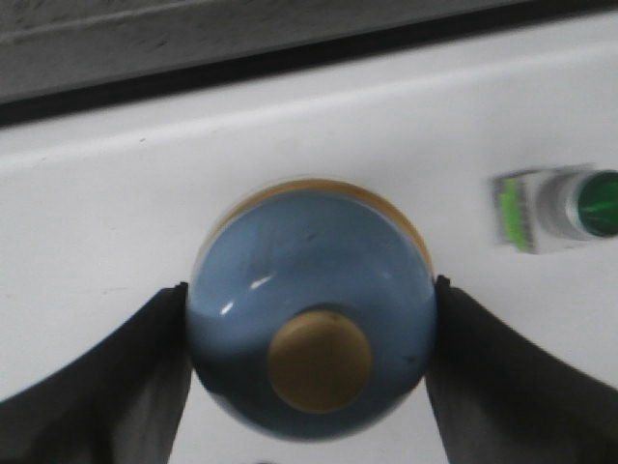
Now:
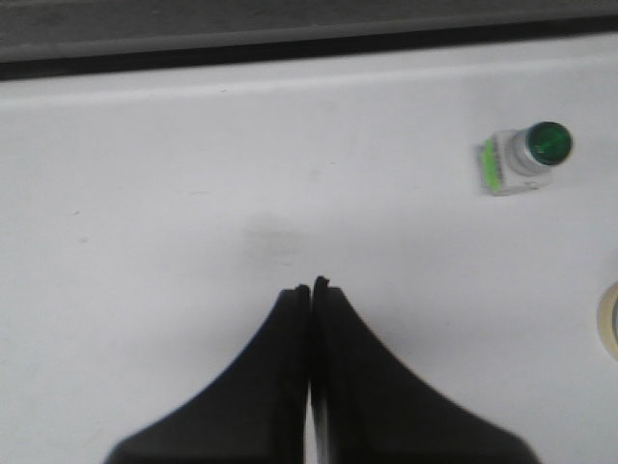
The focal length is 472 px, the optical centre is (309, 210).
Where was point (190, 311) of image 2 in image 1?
hidden
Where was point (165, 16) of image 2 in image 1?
[7, 69]
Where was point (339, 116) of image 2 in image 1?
[305, 157]
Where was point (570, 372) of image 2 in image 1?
out of view
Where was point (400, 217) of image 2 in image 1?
hidden
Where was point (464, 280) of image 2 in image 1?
hidden
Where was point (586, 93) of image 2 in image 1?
out of view
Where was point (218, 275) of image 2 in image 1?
hidden
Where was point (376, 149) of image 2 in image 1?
hidden
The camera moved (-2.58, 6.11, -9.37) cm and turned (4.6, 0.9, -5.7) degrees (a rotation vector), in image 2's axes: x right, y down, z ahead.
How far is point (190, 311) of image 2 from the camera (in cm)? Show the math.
Same point in image 1: hidden, so can't triangulate
Depth ≈ 32.1 cm
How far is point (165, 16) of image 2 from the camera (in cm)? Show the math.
Same point in image 1: (7, 69)
Lens distortion: small
Without the rotation = (7, 69) rotated by (-4.6, -0.9, 5.7) degrees = (17, 79)
Shift in x = 17 - 165 = -148 px
Pixels from centre = 17 - 309 = -292 px
Depth = (focal length * move right - pixels from centre * move ahead) / shift = (472 * (-2.58) - (-292) * (-9.37)) / (-148) = (-1217.76 - 2736.04) / (-148) = -3953.8 / (-148) = 26.7 cm
